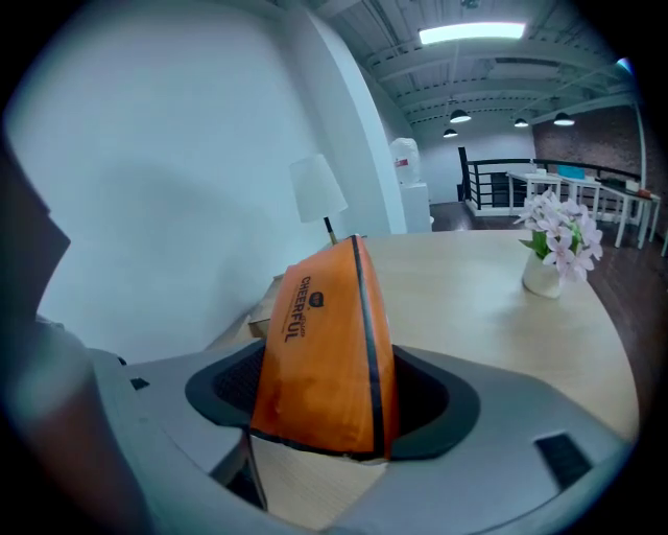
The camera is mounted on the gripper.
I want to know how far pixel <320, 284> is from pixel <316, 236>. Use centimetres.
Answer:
72.6 cm.
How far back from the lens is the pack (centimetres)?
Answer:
8.5 cm.
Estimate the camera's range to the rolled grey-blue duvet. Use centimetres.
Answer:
No rolled grey-blue duvet visible.
